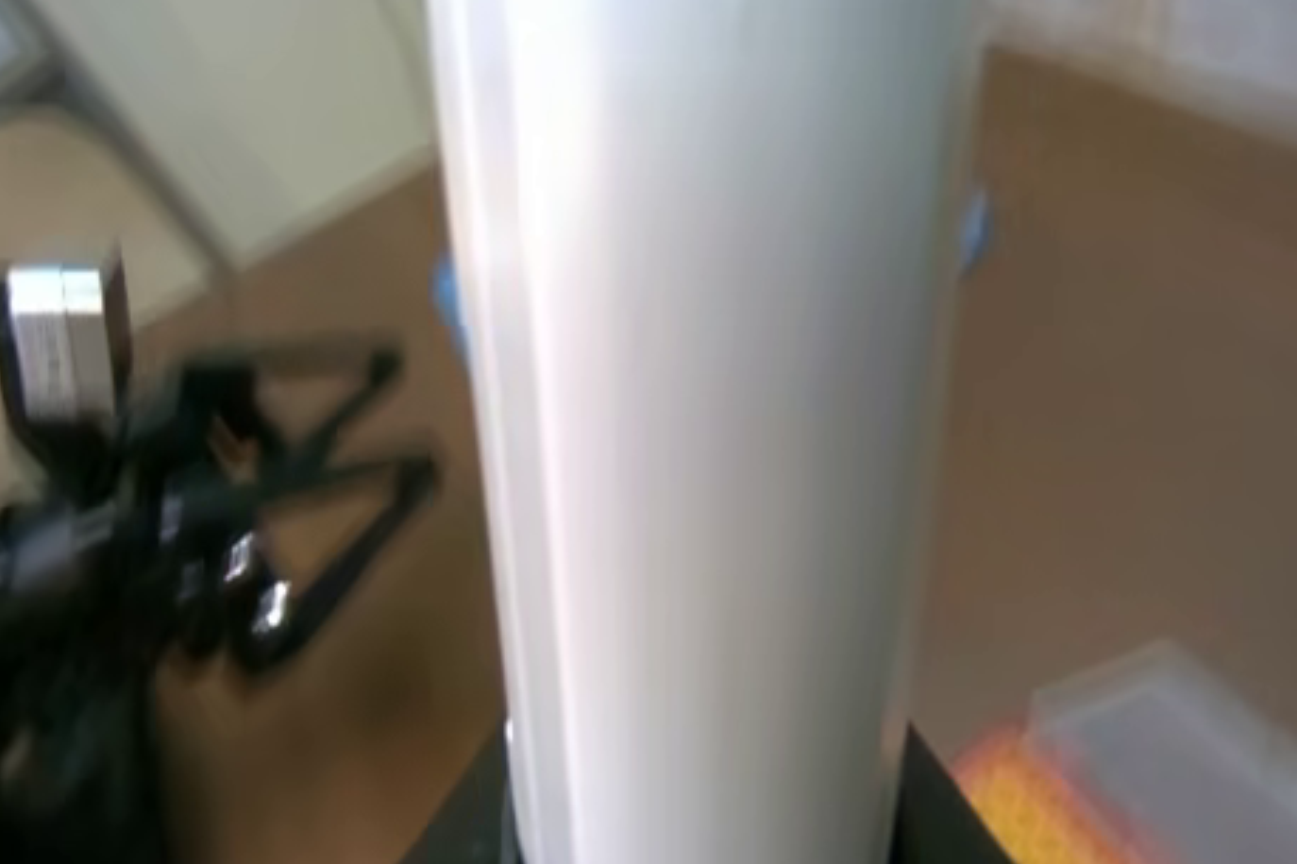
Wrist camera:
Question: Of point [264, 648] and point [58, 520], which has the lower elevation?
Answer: point [264, 648]

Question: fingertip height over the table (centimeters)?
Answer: 29.3

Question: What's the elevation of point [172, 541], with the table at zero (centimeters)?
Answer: 19.8

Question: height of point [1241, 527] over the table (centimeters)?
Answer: 0.0

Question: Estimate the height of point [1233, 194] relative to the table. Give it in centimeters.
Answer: 0.0

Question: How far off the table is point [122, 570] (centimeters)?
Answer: 18.9

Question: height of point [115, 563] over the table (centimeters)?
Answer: 19.1

